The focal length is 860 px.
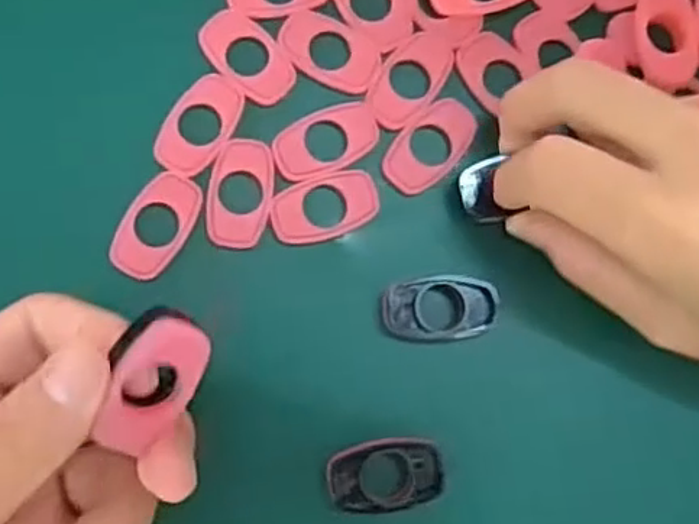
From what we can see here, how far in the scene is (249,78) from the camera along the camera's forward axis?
25.8 cm

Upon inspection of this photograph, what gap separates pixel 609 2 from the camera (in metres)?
0.273

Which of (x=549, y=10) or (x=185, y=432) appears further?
(x=549, y=10)

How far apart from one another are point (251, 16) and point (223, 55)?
15 millimetres

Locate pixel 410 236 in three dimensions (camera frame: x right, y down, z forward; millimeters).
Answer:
(19, -9, 273)

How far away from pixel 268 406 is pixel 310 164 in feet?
0.257

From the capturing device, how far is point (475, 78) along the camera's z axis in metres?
0.266

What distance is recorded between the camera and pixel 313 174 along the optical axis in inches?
10.14

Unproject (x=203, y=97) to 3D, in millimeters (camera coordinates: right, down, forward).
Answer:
(-44, -50, 256)

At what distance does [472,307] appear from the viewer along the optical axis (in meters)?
0.257

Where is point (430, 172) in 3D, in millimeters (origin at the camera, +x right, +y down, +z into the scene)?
(25, -28, 262)

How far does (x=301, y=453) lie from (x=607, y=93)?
14.5 centimetres

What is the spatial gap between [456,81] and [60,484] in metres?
0.162

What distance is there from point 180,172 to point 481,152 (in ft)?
0.301

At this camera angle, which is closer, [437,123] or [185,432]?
[185,432]

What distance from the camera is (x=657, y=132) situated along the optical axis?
8.18 inches

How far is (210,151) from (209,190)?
0.012m

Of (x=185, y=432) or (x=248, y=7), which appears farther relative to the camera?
(x=248, y=7)

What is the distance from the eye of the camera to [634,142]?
0.694 feet

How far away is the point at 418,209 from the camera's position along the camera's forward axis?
26.9 cm

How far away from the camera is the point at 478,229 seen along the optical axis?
268 mm
